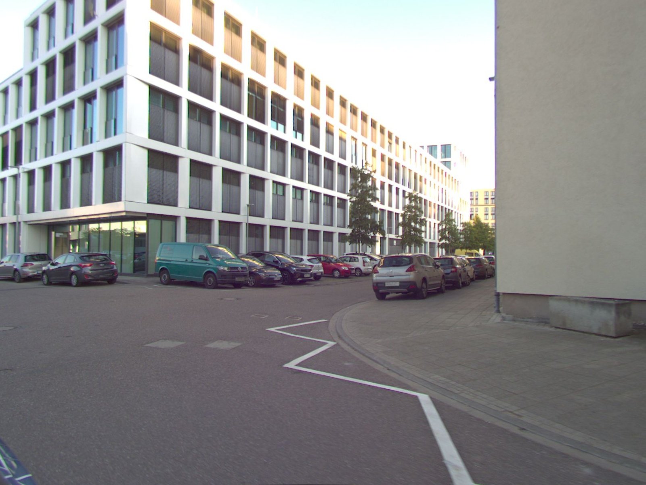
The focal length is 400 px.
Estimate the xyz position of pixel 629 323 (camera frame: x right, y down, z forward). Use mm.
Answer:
(5235, 1346, 7063)

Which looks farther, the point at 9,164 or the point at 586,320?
the point at 9,164

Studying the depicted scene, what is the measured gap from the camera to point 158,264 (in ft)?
61.2

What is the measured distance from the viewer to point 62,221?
24512mm

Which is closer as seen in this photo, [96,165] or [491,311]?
[491,311]

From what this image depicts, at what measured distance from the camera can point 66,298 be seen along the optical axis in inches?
497

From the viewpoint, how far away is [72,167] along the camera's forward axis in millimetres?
23411

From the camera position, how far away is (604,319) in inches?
283

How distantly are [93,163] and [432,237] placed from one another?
57485mm

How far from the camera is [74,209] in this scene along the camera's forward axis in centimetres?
2317

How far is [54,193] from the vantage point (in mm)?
24786

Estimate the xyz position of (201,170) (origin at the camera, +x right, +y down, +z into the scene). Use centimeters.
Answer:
(-758, -434, 2483)

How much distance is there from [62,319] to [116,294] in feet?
18.5

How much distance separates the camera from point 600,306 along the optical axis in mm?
7275

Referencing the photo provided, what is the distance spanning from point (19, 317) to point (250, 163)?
70.3 ft

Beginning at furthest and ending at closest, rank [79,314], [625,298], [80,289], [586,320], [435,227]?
[435,227]
[80,289]
[79,314]
[625,298]
[586,320]

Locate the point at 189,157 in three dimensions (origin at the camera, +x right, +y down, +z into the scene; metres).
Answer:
(-7.93, -4.90, 23.73)

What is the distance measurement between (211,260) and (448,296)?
9.53 meters

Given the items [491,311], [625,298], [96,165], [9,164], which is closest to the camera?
[625,298]

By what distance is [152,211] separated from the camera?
21.5 meters

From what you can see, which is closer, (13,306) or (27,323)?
(27,323)

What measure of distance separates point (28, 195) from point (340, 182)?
26269 mm

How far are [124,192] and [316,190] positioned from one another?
62.0ft
